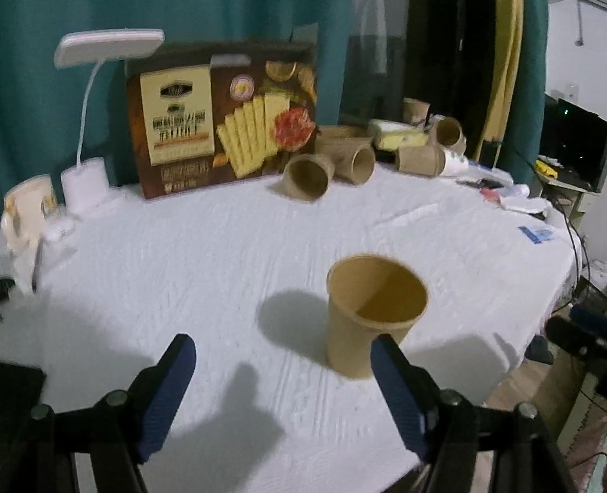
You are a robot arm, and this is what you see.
- white desk lamp (x, y): (88, 174)
- shallower of the white tablecloth located at (189, 279) and the surface at (227, 107): The white tablecloth located at (189, 279)
- the brown cracker box located at (218, 118) depth from viewpoint: 43.2 cm
- estimated depth of the surface at (216, 154): 46.7 cm
